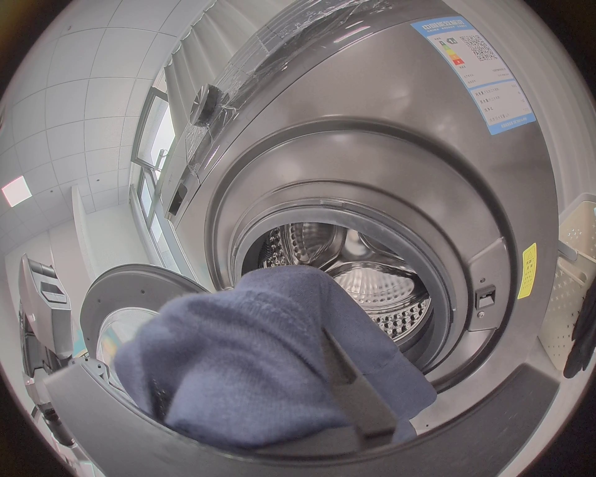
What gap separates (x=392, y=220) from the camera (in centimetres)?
12.0

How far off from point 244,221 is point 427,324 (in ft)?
0.98

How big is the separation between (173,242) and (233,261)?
9.021ft

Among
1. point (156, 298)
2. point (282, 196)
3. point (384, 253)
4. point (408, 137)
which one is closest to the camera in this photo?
point (408, 137)

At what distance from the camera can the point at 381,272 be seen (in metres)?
0.43

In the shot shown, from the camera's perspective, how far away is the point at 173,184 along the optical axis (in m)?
0.25

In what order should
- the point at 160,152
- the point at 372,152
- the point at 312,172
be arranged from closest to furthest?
1. the point at 372,152
2. the point at 312,172
3. the point at 160,152

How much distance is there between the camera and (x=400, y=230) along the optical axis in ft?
0.39

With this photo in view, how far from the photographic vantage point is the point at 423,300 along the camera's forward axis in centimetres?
36.1

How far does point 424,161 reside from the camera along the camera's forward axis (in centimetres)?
9.3

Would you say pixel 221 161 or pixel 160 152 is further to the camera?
pixel 160 152

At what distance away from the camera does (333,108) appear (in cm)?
10.5

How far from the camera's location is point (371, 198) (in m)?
0.13

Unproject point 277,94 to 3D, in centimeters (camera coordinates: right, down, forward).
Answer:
(-2.0, -13.3, 11.8)

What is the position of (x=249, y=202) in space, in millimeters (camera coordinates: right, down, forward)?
(-62, -45, 194)

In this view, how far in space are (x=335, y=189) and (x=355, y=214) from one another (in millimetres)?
29

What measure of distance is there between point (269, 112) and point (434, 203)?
164 mm

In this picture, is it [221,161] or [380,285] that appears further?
[380,285]

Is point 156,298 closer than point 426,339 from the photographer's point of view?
No

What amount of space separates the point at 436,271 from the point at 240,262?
240 millimetres

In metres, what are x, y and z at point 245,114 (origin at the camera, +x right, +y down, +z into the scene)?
(-0.057, -0.131, 0.140)

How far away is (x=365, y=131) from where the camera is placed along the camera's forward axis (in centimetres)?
10.5

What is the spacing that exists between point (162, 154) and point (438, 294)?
103.75 inches
